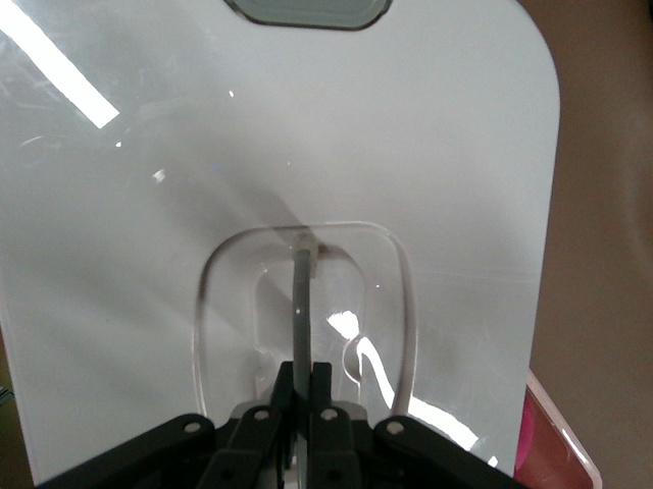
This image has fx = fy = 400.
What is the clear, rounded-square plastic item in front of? The big white panel
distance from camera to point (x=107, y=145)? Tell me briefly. 14.5 centimeters, roughly.
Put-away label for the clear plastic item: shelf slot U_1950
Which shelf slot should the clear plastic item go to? Shelf slot U_1950
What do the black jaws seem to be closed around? They seem to be closed around a thin grey upright piece.
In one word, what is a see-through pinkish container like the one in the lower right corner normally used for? Storage
